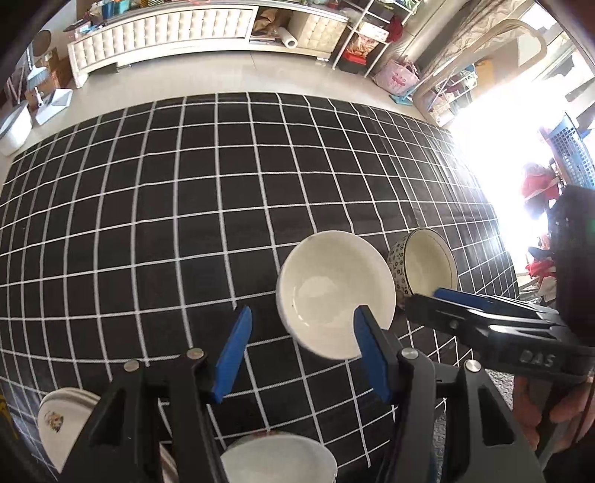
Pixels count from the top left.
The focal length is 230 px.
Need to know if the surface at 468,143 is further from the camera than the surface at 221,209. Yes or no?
yes
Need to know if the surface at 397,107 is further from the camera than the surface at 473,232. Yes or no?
yes
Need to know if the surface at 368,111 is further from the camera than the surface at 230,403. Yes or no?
yes
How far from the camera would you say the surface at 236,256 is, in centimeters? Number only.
22.5
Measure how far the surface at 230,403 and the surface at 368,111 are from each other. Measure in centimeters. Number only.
52.4
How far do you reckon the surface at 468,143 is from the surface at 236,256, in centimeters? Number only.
194.5
